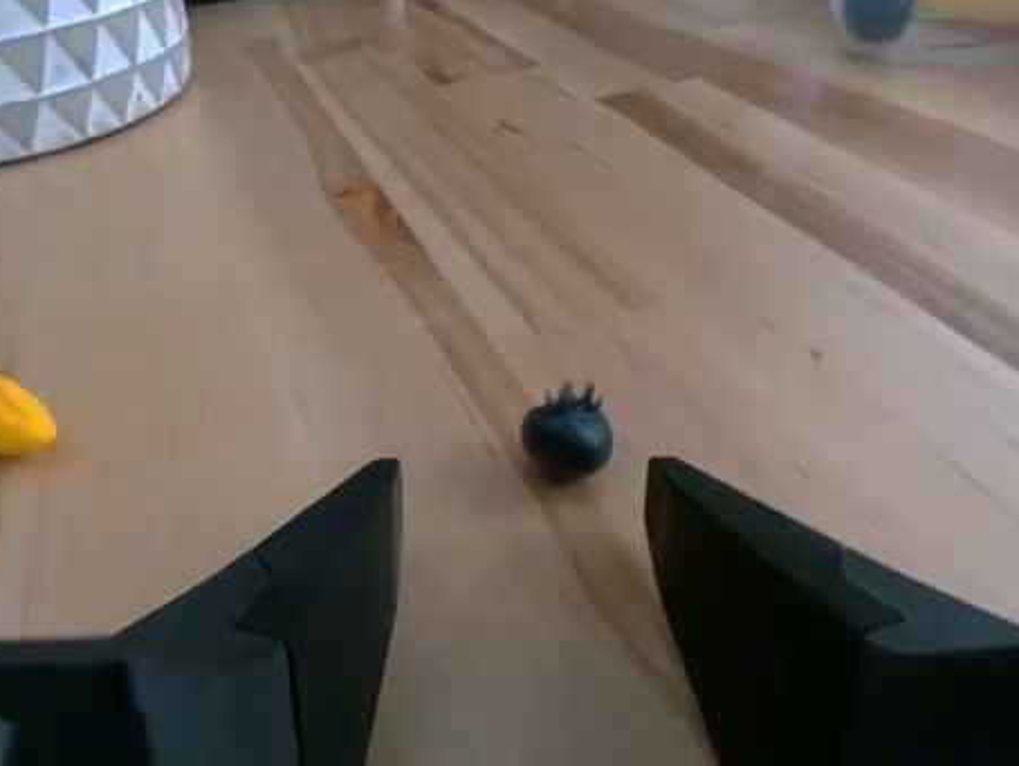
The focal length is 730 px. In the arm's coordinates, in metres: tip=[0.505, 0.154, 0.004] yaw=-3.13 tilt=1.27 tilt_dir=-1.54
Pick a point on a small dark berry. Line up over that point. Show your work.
Small dark berry: pixel (564, 439)
Where the gripper would land: (535, 519)
Gap right in the image ~ 0.005 m
Gap up in the image ~ 0.008 m
Image right, in the arm's axes = (cos(yaw), sin(yaw)) = (cos(-3.13), sin(-3.13)) = (-1.000, -0.012)
Image up, in the arm's axes = (-sin(yaw), cos(yaw)) = (0.012, -1.000)
Move = gap right * image right + gap up * image up = 0.005 * (-1.000, -0.012) + 0.008 * (0.012, -1.000) = (-0.005, -0.008) m
Target = tip + move = (0.505, 0.154) + (-0.005, -0.008) = (0.500, 0.146) m
Length of the move = sqrt((-0.005)**2 + (-0.008)**2) = 0.009 m
Lined up before the move (within 0.02 m)? 0.009 < 0.02, so yes
